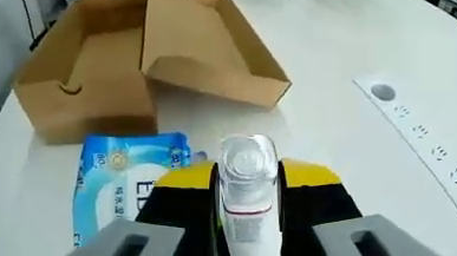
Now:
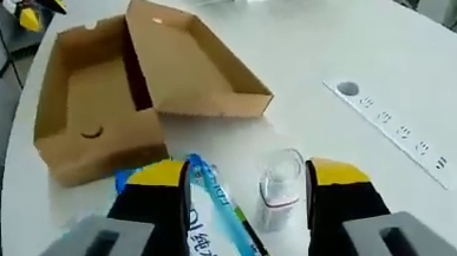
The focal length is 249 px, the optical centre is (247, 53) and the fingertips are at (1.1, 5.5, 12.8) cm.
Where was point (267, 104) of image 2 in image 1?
[283, 92]
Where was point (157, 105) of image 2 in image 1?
[146, 69]
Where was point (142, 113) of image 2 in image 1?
[131, 77]
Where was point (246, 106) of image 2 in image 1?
[258, 91]
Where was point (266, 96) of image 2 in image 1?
[283, 82]
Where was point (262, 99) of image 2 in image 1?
[278, 86]
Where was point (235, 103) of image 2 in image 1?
[246, 85]
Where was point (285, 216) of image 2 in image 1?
[256, 226]
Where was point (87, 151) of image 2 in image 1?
[66, 107]
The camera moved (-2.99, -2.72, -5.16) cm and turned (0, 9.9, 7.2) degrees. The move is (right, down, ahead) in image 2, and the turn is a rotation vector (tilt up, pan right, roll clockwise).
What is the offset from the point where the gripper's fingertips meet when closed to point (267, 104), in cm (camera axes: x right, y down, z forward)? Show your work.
Match in image 1: (283, 92)
Lens distortion: small
Corrected for the turn = (283, 92) rotated by (0, -9.9, -7.2) degrees = (244, 89)
Disparity in x = 244 - 267 = -23 px
Pixels from centre = 244 - 247 = -3 px
Depth = (focal length * move right - pixels from centre * move ahead) / disparity = (249 * (-2.99) - (-3) * (-5.16)) / (-23) = (-744.51 - 15.48) / (-23) = -759.99 / (-23) = 33.0 cm
Right of the camera = (x - centre x) * depth / focal length = (267 - 247) * 33.0 / 249 = 2.7 cm
Down from the camera = (y - centre y) * depth / focal length = (104 - 53) * 33.0 / 249 = 6.8 cm
From the fingertips = (right, down, depth) - fingertips = (2.7, 6.8, 33.0) - (1.1, 5.5, 12.8) = (1.6, 1.3, 20.2) cm
Between the fingers? no
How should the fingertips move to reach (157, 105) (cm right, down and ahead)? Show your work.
Match in image 1: (146, 69)
Lens distortion: small
Corrected for the turn = (146, 69) rotated by (0, -9.9, -7.2) degrees = (95, 87)
Disparity in x = 95 - 157 = -62 px
Pixels from centre = 95 - 247 = -152 px
Depth = (focal length * move right - pixels from centre * move ahead) / disparity = (249 * (-2.99) - (-152) * (-5.16)) / (-62) = (-744.51 - 784.32) / (-62) = -1528.83 / (-62) = 24.7 cm
Right of the camera: about -9.5 cm
Down from the camera: about 5.6 cm
From the fingertips = (right, down, depth) - fingertips = (-9.5, 5.6, 24.7) - (1.1, 5.5, 12.8) = (-10.6, 0.1, 11.9) cm
Between the fingers? no
